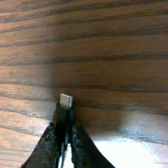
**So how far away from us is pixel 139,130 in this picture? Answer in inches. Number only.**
3.6

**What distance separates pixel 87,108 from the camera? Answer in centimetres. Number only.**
9.2

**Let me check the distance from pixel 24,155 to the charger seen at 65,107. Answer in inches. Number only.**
2.2

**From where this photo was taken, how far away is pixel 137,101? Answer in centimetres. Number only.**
8.7

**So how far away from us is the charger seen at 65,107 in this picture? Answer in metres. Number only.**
0.090

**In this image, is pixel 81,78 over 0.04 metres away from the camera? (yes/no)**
Yes

